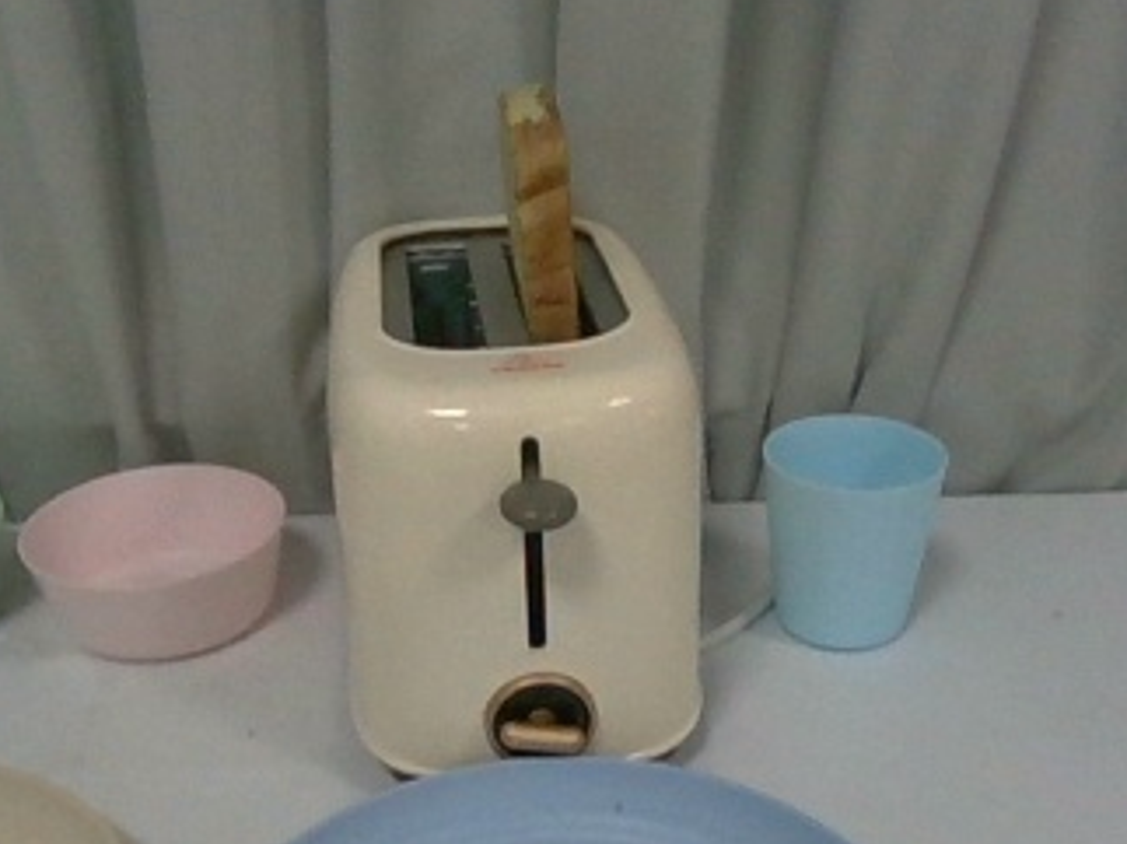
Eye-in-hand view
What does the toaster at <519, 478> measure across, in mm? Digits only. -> 125
